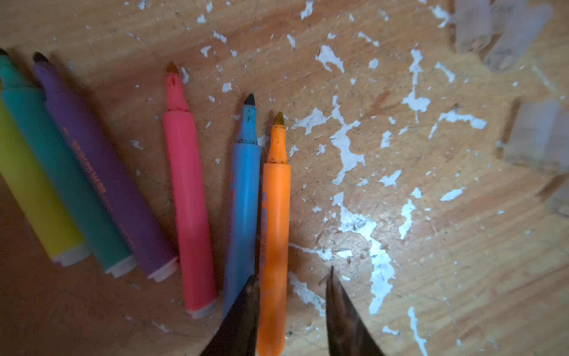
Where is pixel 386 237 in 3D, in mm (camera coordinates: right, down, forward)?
(59, 38, 121)

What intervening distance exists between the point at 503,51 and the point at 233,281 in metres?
0.21

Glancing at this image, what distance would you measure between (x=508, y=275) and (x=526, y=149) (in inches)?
2.95

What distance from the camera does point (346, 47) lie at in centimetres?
12.1

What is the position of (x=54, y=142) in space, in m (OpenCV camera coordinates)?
(-0.115, -0.013, 0.098)

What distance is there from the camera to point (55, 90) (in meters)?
0.10

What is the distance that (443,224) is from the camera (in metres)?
0.12

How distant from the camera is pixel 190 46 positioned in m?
0.11

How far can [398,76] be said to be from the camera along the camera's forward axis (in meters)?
0.12

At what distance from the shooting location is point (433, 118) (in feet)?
0.41

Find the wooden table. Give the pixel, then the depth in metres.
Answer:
[431, 277], 0.123 metres

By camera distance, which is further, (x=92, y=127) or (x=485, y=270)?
(x=485, y=270)

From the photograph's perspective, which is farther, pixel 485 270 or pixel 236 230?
pixel 485 270

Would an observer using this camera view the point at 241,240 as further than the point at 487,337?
No

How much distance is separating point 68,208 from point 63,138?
3.3 centimetres

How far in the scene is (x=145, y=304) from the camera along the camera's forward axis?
0.364 ft

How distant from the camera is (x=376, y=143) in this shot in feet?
0.40
